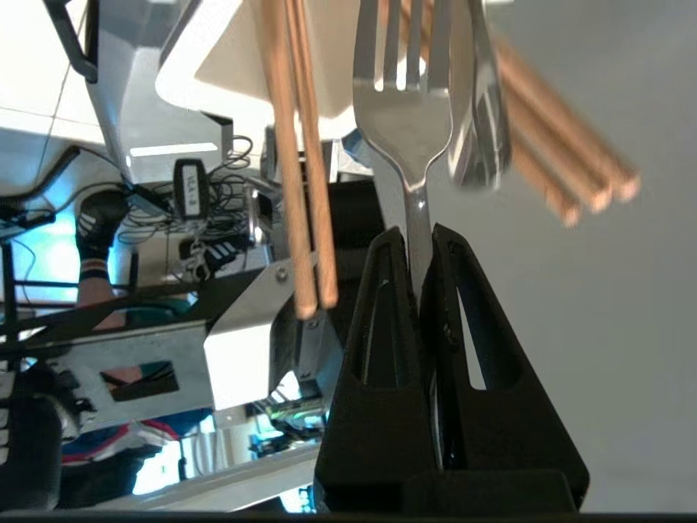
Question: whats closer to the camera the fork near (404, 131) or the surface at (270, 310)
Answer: The fork near (404, 131) is nearer.

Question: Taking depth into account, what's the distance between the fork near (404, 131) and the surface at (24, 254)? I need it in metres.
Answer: Close to 1.643 m.

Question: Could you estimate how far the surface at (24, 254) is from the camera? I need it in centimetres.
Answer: Maybe 144.9 cm.

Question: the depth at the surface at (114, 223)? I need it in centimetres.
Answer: Roughly 129.9 cm from the viewpoint.

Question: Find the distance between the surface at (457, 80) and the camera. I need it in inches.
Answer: Maybe 5.0 in.

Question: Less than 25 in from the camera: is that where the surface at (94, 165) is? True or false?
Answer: false

